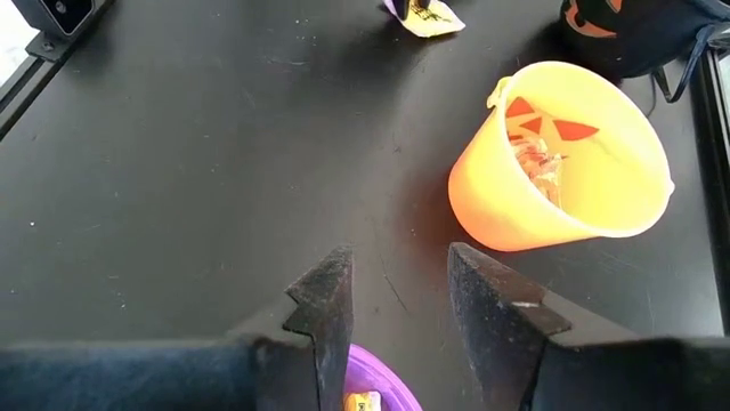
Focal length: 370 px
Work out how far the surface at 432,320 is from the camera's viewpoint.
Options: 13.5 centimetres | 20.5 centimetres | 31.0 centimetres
31.0 centimetres
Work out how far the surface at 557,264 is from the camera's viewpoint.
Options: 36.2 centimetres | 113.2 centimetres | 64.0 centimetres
36.2 centimetres
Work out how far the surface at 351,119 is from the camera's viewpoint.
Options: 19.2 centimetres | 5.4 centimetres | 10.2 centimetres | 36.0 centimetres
36.0 centimetres
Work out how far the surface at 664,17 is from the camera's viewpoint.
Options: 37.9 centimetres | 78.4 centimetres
37.9 centimetres
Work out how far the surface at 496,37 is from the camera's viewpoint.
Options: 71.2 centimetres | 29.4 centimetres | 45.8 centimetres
45.8 centimetres
